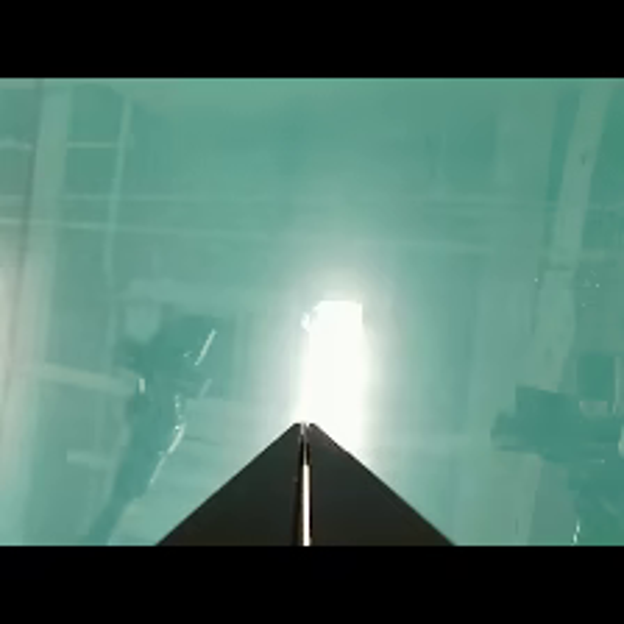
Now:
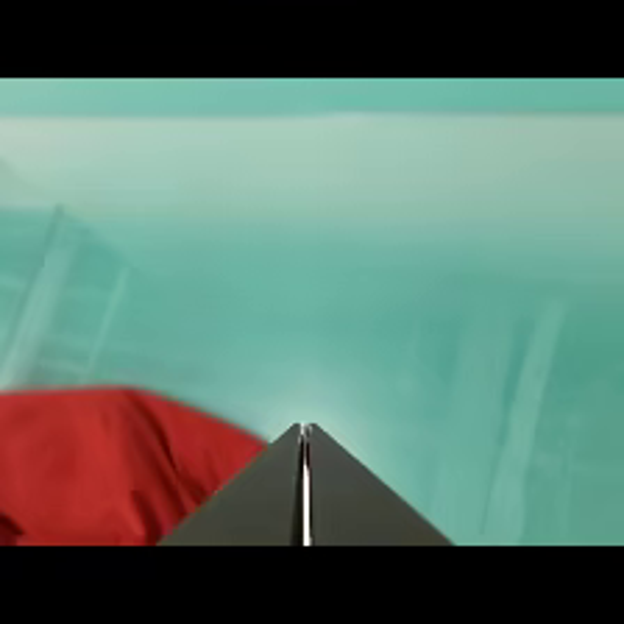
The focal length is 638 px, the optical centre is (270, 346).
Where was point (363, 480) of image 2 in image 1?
on the gripper
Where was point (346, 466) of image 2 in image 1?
on the gripper
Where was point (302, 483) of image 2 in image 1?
on the gripper
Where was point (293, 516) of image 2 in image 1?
on the gripper
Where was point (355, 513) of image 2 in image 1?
on the gripper
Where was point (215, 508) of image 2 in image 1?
on the gripper
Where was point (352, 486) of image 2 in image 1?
on the gripper
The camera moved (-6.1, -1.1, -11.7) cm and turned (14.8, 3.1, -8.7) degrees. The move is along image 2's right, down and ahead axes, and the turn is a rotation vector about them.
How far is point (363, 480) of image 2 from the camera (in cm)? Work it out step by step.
In image 1: it moves with the camera, so can't triangulate
Depth: about 13.1 cm
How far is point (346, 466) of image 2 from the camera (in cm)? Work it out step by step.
In image 1: it moves with the camera, so can't triangulate
Depth: about 13.8 cm
